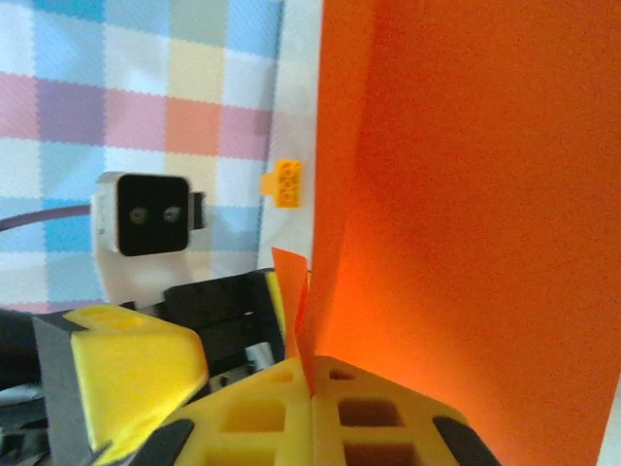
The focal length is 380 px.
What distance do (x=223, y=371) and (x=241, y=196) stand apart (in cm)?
49.7

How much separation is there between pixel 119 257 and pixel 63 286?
50.8cm

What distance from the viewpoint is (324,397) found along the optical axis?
0.070 m

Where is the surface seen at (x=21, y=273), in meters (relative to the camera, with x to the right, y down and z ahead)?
(-0.440, 0.060, 0.584)

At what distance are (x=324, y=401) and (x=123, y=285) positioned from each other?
6.57 inches

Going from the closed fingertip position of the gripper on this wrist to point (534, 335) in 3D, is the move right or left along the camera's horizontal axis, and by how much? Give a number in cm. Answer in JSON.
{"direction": "right", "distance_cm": 7.7}

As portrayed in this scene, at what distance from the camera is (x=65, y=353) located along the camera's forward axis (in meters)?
0.112

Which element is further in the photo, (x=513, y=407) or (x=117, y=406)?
(x=513, y=407)

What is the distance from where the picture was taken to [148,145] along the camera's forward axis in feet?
1.987

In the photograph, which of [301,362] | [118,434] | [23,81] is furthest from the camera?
[23,81]

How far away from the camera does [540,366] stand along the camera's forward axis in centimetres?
12.9

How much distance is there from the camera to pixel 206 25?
588 millimetres

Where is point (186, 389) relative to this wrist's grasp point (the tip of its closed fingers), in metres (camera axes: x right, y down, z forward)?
(-0.037, 0.011, 0.019)

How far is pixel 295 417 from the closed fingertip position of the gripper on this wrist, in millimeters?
29

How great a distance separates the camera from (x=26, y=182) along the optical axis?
555 millimetres

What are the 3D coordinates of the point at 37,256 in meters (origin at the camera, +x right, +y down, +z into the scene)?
(-0.417, 0.034, 0.586)

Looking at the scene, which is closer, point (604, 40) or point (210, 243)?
point (604, 40)

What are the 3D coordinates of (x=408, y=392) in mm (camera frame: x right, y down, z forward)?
(19, 30, 71)

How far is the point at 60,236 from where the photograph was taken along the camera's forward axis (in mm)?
591

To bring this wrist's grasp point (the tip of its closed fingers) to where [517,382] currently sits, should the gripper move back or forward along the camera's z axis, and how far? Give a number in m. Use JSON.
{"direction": "forward", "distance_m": 0.039}

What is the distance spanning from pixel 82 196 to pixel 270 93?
1.134ft

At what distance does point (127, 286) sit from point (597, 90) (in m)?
0.217

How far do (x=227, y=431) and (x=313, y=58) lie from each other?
489 mm

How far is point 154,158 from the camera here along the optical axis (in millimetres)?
615

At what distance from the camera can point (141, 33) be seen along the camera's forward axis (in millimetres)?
559

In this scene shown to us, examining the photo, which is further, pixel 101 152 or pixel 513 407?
pixel 101 152

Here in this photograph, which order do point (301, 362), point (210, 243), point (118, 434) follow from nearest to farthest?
point (301, 362) < point (118, 434) < point (210, 243)
